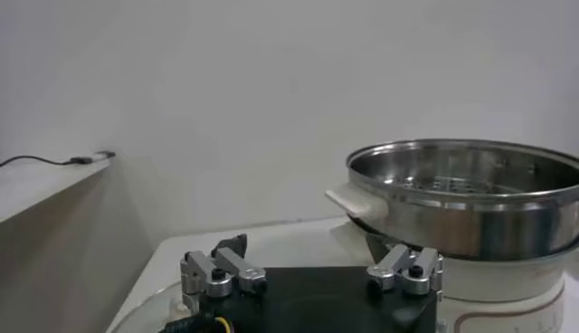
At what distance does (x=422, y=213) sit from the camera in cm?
31.5

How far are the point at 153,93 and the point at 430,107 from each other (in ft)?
2.114

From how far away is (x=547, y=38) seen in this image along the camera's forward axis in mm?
713

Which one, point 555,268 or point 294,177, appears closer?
point 555,268

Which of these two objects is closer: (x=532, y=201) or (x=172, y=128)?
(x=532, y=201)

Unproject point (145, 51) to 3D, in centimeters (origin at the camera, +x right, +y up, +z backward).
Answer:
(-30.9, 24.8, -61.9)

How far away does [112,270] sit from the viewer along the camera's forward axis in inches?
29.25

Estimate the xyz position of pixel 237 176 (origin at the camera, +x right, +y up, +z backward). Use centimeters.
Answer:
(-13.2, -1.6, -71.5)

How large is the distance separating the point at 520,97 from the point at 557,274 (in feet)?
1.945

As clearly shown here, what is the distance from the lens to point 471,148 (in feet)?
1.697

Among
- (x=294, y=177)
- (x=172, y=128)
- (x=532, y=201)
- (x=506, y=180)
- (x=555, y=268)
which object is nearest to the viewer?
(x=532, y=201)

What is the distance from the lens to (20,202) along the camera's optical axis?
1.338 feet

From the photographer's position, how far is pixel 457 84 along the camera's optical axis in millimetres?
715

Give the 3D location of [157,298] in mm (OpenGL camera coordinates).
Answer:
(-228, -217, -499)

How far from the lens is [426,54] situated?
686mm

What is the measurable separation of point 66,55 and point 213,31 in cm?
30.4

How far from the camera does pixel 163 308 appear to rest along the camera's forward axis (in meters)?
0.476

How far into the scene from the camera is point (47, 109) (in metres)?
0.629

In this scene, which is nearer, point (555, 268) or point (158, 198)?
point (555, 268)

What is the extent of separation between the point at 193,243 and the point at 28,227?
392mm

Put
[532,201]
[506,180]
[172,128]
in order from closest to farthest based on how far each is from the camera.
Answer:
[532,201], [506,180], [172,128]

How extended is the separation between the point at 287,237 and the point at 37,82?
2.045 feet

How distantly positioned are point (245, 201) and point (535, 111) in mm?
779
